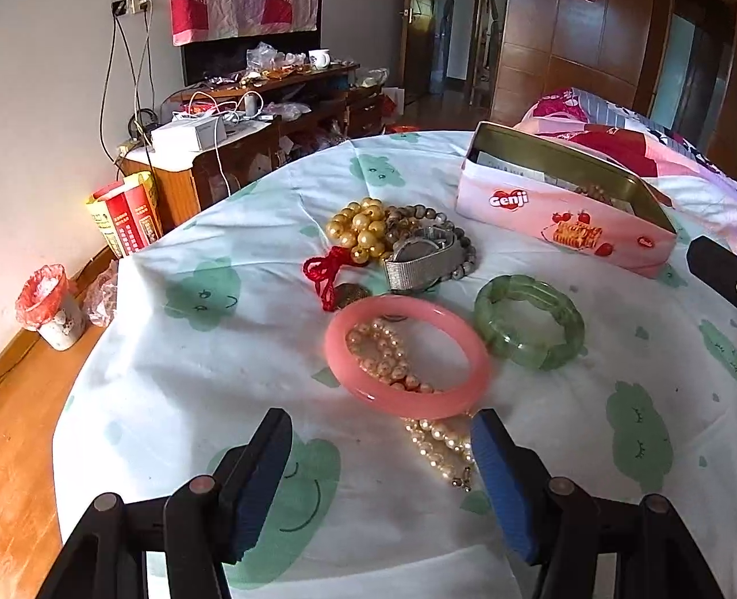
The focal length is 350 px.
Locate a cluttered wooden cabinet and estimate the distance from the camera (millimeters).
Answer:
[261, 117], 1148 millimeters

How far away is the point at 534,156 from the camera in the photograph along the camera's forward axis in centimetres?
35.0

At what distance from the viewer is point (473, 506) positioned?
11.2 cm

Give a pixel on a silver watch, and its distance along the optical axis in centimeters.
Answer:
(422,258), 19.3 centimeters

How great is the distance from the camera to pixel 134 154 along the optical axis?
1.010 metres

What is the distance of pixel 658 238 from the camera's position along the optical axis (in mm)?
213

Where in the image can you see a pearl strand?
(434, 433)

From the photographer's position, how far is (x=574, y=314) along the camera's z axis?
0.182 meters

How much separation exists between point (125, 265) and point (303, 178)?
16.5 centimetres

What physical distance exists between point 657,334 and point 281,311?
0.819ft

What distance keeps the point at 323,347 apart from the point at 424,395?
5.6 cm

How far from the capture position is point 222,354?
15.2cm

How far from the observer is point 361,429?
13.7 centimetres

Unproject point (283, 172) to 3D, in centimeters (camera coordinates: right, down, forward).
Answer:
(-7.8, -11.8, 30.6)

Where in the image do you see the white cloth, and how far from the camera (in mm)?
(204,387), 138 mm

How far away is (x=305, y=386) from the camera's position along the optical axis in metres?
0.150

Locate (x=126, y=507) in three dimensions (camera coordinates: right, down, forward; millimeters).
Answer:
(-61, 50, 61)

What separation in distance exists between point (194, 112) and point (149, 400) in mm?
1383

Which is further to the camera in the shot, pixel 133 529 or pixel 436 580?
pixel 436 580

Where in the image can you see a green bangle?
[529,321]

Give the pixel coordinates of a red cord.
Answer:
[325, 272]

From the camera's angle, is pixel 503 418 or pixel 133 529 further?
pixel 503 418

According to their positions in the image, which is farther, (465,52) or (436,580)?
(465,52)
